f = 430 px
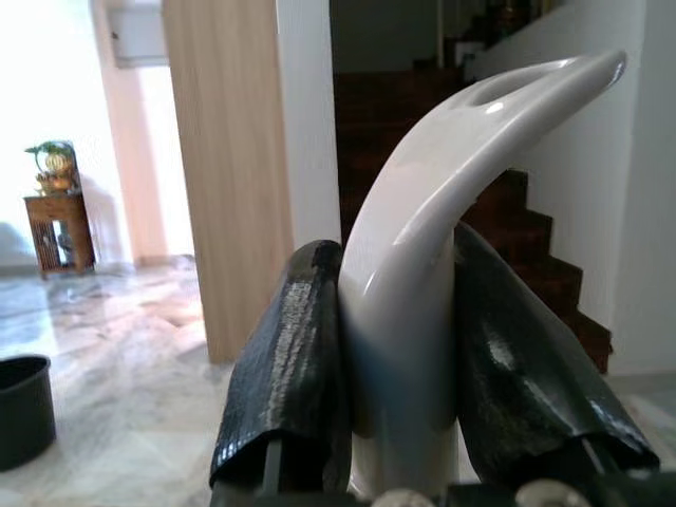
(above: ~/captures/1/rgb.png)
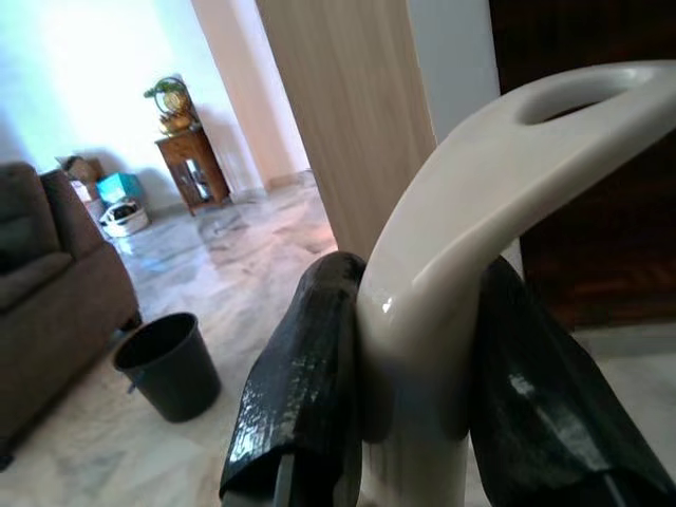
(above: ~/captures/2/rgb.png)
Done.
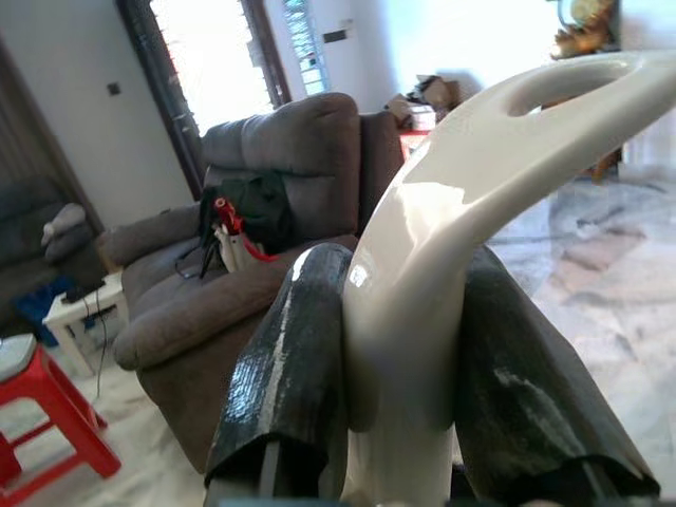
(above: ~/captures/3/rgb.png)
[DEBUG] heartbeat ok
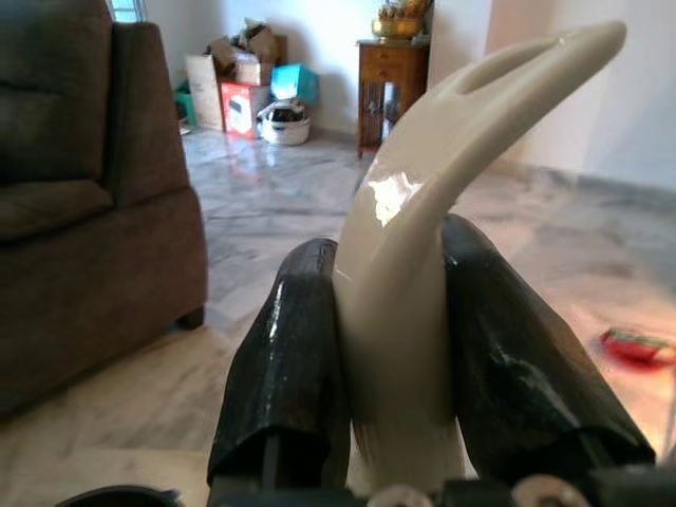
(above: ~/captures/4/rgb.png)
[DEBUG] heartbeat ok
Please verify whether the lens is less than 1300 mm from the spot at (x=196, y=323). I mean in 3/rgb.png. Yes
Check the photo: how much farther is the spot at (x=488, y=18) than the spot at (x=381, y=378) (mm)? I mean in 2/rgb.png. 718 mm
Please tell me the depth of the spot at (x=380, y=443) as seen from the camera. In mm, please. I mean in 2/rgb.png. 74 mm
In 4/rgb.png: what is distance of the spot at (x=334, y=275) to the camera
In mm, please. 72 mm
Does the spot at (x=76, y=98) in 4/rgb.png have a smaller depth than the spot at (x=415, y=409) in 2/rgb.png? No
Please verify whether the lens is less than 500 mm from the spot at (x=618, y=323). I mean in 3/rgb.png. No
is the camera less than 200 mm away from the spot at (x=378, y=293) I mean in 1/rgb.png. Yes
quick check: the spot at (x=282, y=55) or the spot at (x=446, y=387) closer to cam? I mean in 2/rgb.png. The spot at (x=446, y=387)
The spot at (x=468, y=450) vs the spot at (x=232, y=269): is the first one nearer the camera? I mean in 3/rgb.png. Yes
